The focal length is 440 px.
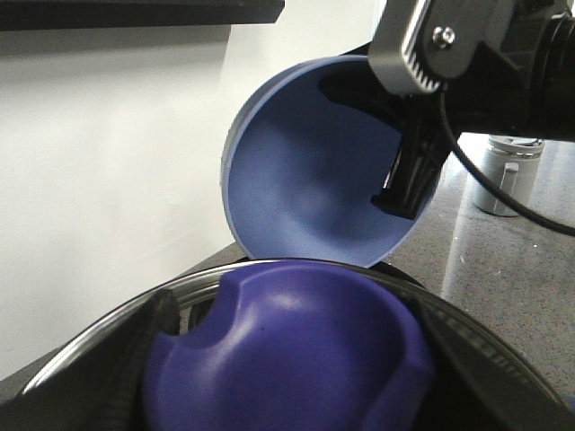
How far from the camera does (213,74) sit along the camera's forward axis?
506 millimetres

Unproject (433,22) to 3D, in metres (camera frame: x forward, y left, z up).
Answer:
(0.196, -0.064, 0.077)

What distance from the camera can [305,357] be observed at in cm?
9.1

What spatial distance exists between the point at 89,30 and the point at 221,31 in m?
0.161

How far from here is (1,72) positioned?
1.075 feet

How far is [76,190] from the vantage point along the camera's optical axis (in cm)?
40.4

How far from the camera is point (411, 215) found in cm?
25.9

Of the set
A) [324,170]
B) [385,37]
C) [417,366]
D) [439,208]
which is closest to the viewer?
[417,366]

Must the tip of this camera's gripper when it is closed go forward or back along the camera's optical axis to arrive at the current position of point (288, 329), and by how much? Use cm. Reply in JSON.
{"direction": "back", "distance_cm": 2.2}

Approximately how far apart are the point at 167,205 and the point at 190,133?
86 millimetres

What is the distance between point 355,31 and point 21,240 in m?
0.597

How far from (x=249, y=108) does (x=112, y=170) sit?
22.9cm

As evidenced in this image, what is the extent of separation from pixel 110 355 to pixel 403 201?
20.3 cm

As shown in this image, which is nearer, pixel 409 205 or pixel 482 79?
pixel 482 79

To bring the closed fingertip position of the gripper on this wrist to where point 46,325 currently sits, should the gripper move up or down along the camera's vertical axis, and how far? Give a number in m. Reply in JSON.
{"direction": "down", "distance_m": 0.087}

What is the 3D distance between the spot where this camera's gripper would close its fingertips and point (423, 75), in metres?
0.153

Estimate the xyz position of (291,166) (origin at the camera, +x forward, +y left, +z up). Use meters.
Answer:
(0.329, -0.003, 0.023)

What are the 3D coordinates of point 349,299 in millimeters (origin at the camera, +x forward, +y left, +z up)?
(98, -14, -23)

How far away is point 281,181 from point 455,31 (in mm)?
163

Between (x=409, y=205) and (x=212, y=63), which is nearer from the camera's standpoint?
(x=409, y=205)

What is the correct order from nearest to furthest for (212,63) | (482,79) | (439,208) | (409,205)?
1. (482,79)
2. (409,205)
3. (212,63)
4. (439,208)

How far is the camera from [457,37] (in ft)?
0.665

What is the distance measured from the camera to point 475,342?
5.20 inches

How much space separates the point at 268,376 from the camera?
0.087 m

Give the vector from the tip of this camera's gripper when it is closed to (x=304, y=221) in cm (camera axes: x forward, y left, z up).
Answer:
(21.5, -1.2, 1.5)

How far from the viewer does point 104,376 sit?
73 mm

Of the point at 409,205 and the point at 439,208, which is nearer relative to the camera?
the point at 409,205
